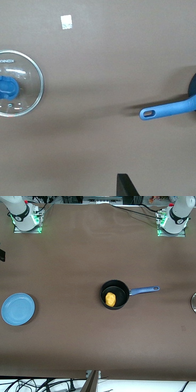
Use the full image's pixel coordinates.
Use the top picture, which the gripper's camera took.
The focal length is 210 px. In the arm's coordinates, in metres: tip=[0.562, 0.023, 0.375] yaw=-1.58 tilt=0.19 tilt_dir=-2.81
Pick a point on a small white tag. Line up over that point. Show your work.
Small white tag: pixel (66, 21)
Where the gripper would land: (56, 84)
Offset right in the image ~ 0.030 m
Offset up in the image ~ 0.151 m
Image right, in the arm's axes = (cos(yaw), sin(yaw)) = (cos(-1.58), sin(-1.58)) = (-0.009, -1.000)
Image up, in the arm's axes = (-sin(yaw), cos(yaw)) = (1.000, -0.009)
Move = offset right * image right + offset up * image up = 0.030 * (-0.009, -1.000) + 0.151 * (1.000, -0.009) = (0.151, -0.031) m
Goal = tip + move = (0.562, 0.023) + (0.151, -0.031) = (0.713, -0.008) m
Distance to move = sqrt(0.151**2 + (-0.031)**2) = 0.154 m
Already lined up (within 0.02 m)? 0.154 >= 0.02, so no
